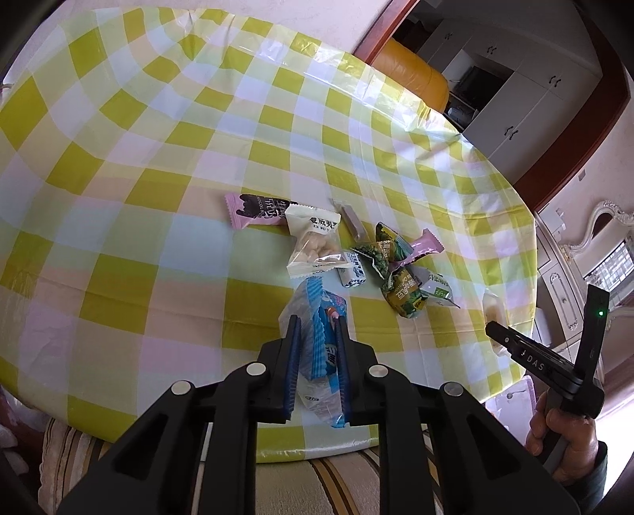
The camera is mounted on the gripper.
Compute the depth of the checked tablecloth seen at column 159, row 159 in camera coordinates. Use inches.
8.4 in
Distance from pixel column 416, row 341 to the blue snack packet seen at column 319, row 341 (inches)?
6.9 in
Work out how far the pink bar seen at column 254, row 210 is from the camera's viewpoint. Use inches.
8.1 in
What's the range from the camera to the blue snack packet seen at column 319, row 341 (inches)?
4.3 in
